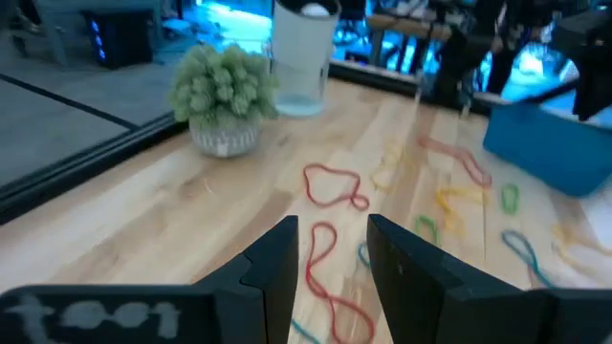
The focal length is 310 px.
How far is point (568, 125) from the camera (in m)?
0.504
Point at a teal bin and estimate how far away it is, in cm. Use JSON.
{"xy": [557, 147], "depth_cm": 45.2}
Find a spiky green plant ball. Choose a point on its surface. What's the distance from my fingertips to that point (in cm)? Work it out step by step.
Where the fingertips would meet: pixel (336, 229), depth ≈ 11.0 cm
Spiky green plant ball: pixel (222, 94), depth ≈ 36.1 cm
Ahead = object depth - fingertip depth = 36.1 - 11.0 = 25.1 cm
Right of the fingertips ≈ -11.0 cm
Down from the fingertips ≈ -11.4 cm
Straight-line distance = sqrt(ahead^2 + right^2 + down^2) = sqrt(25.1^2 + (-11.0)^2 + (-11.4)^2) = 29.7 cm
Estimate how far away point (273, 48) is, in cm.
52.2
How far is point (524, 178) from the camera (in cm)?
48.4
